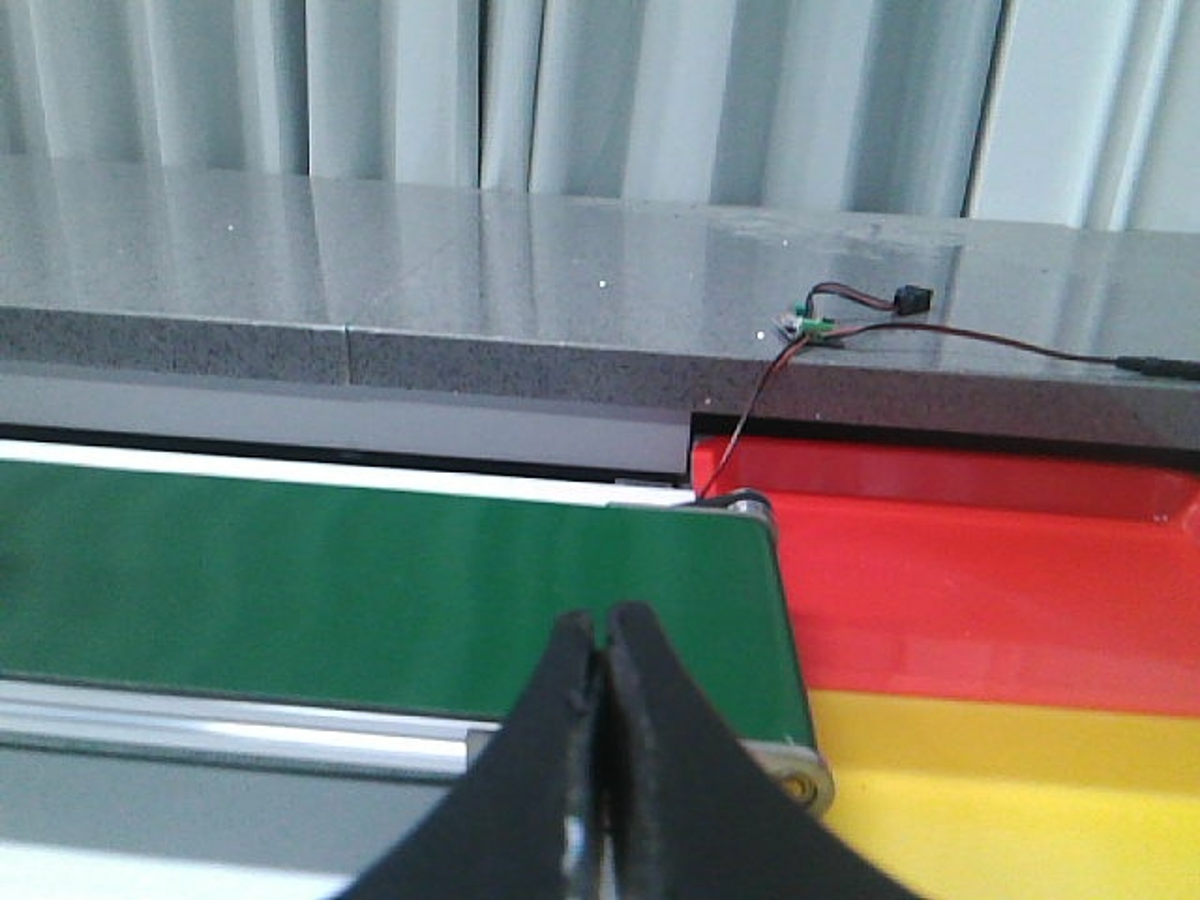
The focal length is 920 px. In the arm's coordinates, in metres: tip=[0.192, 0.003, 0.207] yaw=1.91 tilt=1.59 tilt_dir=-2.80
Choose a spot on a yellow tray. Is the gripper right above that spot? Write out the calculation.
Yellow tray: pixel (1020, 795)
Spot straight below the gripper: below the image
Offset right in the image ≈ 0.169 m
Offset up in the image ≈ 0.200 m
Image right, in the arm's axes = (cos(yaw), sin(yaw)) = (cos(1.91), sin(1.91)) = (-0.333, 0.943)
Image up, in the arm's axes = (-sin(yaw), cos(yaw)) = (-0.943, -0.333)
Move = offset right · image right + offset up · image up = 0.169 · (-0.333, 0.943) + 0.200 · (-0.943, -0.333) = (-0.245, 0.093) m
New position = tip + move = (0.192, 0.003) + (-0.245, 0.093) = (-0.053, 0.096) m
Length of the move = √((-0.245)² + 0.093²) = 0.262 m
Lined up (within 0.02 m)? 0.262 ≥ 0.02, so no
